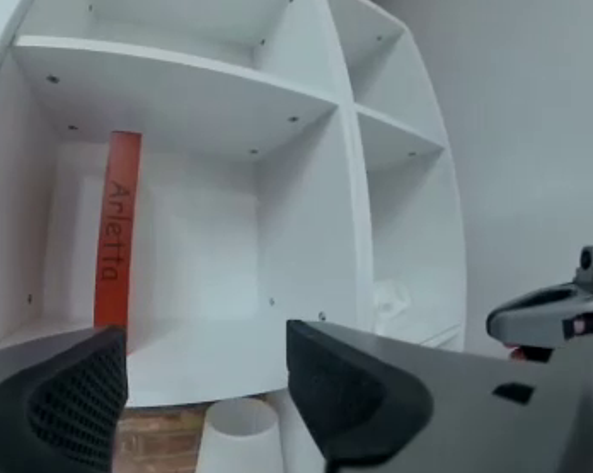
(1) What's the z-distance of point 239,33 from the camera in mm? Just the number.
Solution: 472
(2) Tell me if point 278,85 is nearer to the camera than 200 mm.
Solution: No.
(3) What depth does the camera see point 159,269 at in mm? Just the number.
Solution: 388
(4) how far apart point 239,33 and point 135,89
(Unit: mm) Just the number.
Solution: 387
